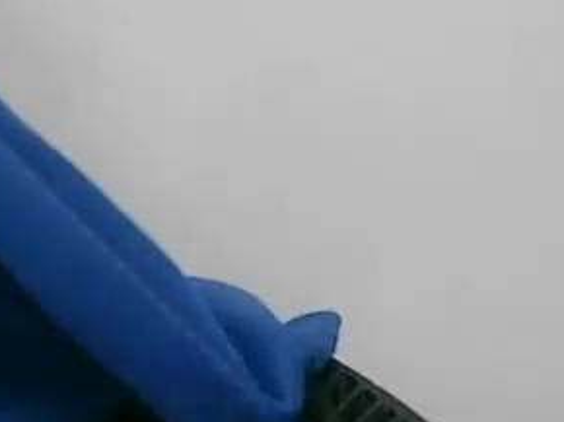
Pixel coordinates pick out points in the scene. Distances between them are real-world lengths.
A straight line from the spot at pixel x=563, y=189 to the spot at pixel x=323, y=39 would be 19 cm long.
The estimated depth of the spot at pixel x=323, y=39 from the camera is 56 cm.
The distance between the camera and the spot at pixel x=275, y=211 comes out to 61 cm.
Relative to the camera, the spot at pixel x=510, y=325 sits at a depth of 62 cm.
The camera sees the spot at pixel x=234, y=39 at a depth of 57 cm.
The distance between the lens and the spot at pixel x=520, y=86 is 56 cm.
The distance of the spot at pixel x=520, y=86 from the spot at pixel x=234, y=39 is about 19 cm.
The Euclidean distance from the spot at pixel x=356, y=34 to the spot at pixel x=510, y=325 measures 24 cm.
